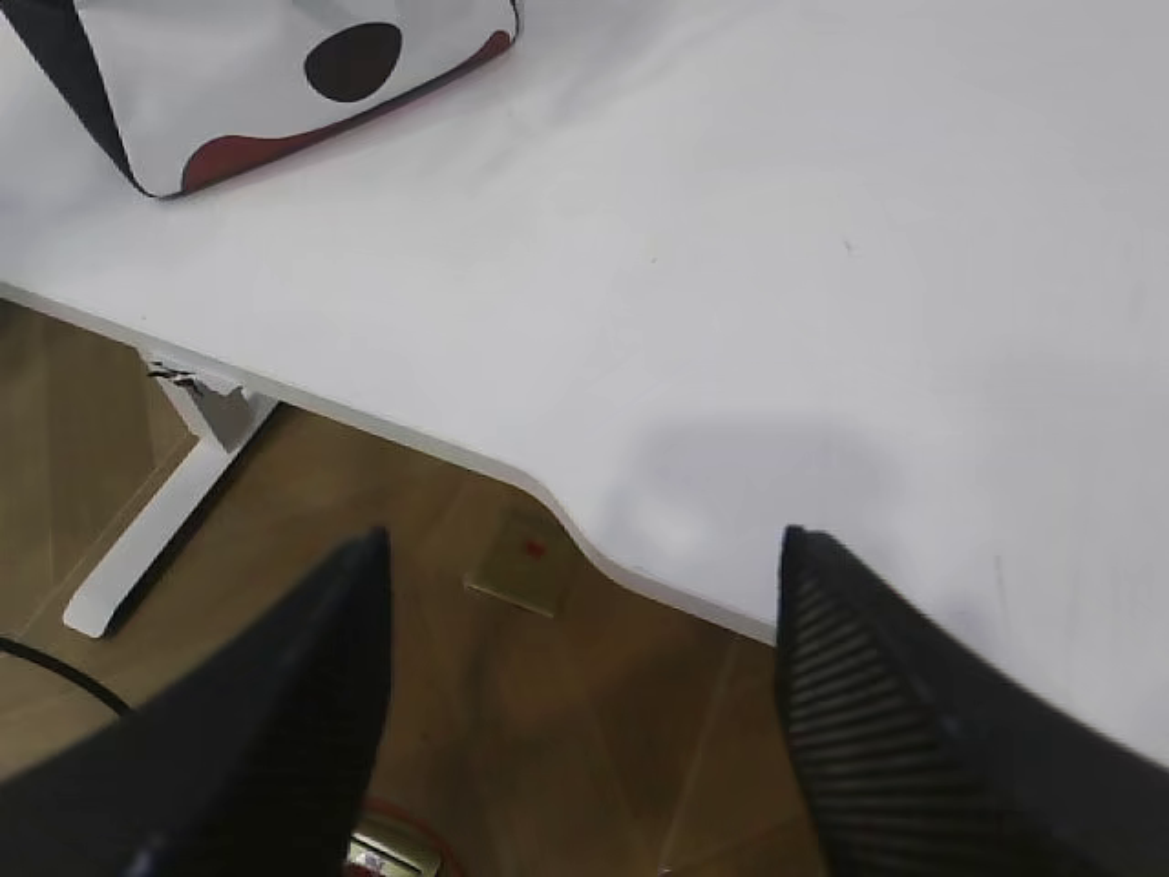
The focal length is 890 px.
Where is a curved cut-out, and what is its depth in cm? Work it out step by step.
Pixel: (351, 64)
Endpoints: (312, 85), (400, 41)
Size in the image = √((400 - 312)² + (85 - 41)²) = 98 px
Actual size ≈ 5.2 cm
Distance from the camera = focal length × actual size / size in the image = 890 × 5.2 / 98 = 47.2 cm
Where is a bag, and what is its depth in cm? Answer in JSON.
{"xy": [196, 92], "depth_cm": 43.2}
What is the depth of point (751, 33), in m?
0.534
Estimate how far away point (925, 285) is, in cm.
41.3
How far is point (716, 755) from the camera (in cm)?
107.9
